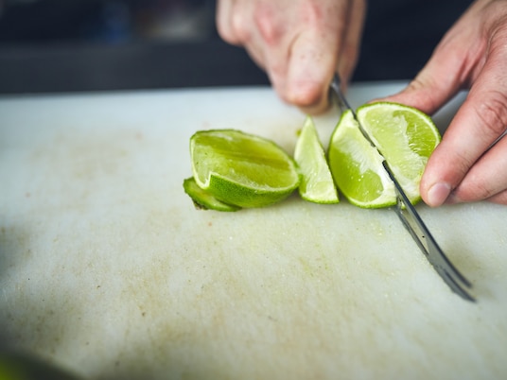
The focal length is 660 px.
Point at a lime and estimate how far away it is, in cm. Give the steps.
Position in the image: (391, 146)
Edges: (340, 189), (426, 114)
Size in the image = √((426 − 340)² + (189 − 114)²) = 114 px
True size ≈ 5.1 cm
Depth = focal length × true size ÷ size in the image = 660 × 5.1 ÷ 114 = 29.5 cm
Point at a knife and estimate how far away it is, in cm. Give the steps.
Position in the image: (414, 217)
Edges: (331, 81), (469, 301)
Size in the image = √((469 − 331)² + (301 − 81)²) = 260 px
True size ≈ 10.4 cm
Depth = focal length × true size ÷ size in the image = 660 × 10.4 ÷ 260 = 26.4 cm
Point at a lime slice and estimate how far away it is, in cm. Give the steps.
Position in the image: (242, 167)
Edges: (190, 150), (297, 186)
Size in the image = √((297 − 190)² + (186 − 150)²) = 113 px
True size ≈ 5.0 cm
Depth = focal length × true size ÷ size in the image = 660 × 5.0 ÷ 113 = 29.2 cm
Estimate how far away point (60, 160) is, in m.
0.35
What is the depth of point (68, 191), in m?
0.33
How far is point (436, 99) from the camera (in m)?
0.31
